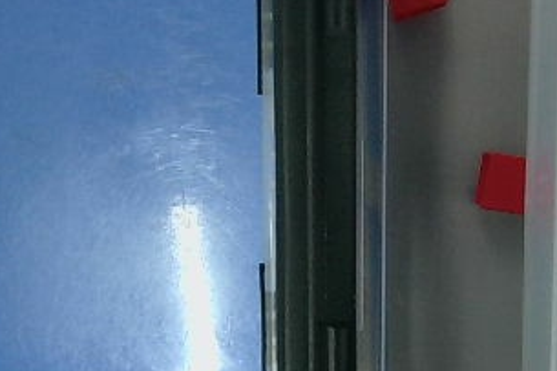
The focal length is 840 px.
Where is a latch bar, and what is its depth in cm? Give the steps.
Pixel: (311, 167)
Edges: (276, 173), (355, 173)
Apparent size = 355 - 276 = 79 px
Physical size ≈ 3.2 cm
Distance from the camera = focal length · physical size / apparent size = 840 · 3.2 / 79 = 34.0 cm
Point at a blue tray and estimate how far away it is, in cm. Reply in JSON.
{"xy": [63, 148], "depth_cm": 49.7}
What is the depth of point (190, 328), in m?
0.514
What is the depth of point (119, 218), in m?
0.503
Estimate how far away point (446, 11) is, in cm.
48.4
